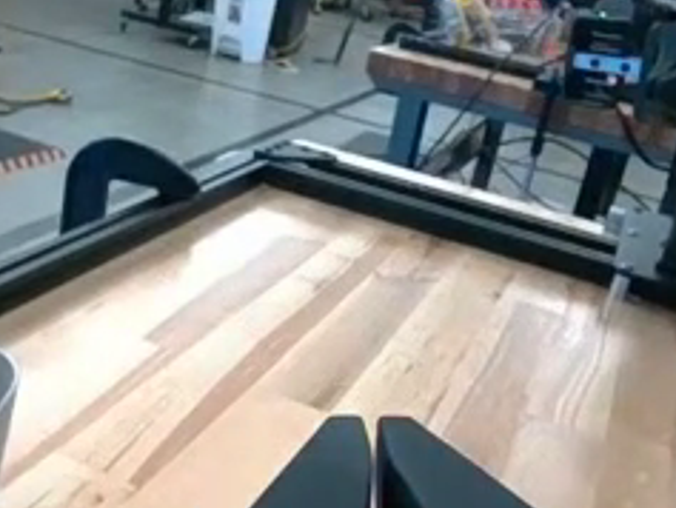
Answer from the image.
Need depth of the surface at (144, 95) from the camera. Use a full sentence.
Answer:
From the viewpoint of this photo, the surface at (144, 95) is 4969 mm away.
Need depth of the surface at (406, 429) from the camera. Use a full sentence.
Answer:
From the viewpoint of this photo, the surface at (406, 429) is 101 mm away.
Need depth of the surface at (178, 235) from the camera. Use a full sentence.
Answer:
From the viewpoint of this photo, the surface at (178, 235) is 669 mm away.
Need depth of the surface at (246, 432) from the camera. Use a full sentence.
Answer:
From the viewpoint of this photo, the surface at (246, 432) is 436 mm away.
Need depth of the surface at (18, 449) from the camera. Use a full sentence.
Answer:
From the viewpoint of this photo, the surface at (18, 449) is 386 mm away.
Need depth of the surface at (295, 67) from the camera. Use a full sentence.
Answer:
From the viewpoint of this photo, the surface at (295, 67) is 5878 mm away.
